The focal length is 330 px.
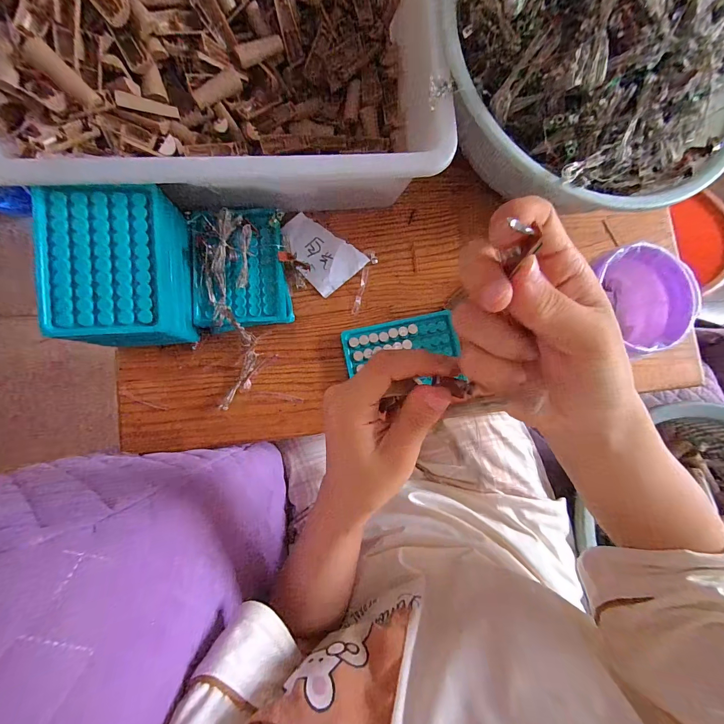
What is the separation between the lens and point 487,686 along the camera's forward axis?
20.6cm

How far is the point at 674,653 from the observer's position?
0.654 feet

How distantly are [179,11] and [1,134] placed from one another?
0.188 m

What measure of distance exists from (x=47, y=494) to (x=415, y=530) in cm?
30.1

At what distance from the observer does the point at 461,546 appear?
325 mm

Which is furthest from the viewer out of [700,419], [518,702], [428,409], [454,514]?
[700,419]

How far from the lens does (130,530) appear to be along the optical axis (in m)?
0.183

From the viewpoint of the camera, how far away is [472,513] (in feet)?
1.197

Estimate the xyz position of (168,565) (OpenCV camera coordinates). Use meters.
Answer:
(-0.117, 0.123, 0.201)

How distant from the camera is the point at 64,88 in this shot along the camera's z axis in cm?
27.0

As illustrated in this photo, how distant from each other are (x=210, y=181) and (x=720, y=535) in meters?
0.499

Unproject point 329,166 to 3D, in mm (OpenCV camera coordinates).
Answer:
(-33, -200, 339)

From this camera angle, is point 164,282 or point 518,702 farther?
point 164,282

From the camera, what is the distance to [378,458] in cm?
18.1

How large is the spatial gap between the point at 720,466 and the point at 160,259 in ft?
2.231

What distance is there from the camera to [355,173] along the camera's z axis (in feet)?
1.124

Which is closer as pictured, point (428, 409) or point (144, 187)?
point (428, 409)

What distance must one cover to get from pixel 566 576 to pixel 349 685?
0.254m

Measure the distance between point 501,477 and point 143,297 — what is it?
1.345ft

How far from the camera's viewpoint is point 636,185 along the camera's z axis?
12.94 inches

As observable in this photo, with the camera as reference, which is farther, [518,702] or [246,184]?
[246,184]

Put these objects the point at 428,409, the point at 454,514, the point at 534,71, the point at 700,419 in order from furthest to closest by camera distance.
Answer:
the point at 700,419 > the point at 454,514 > the point at 534,71 > the point at 428,409

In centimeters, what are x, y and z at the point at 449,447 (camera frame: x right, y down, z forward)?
(10.5, 10.4, 40.2)
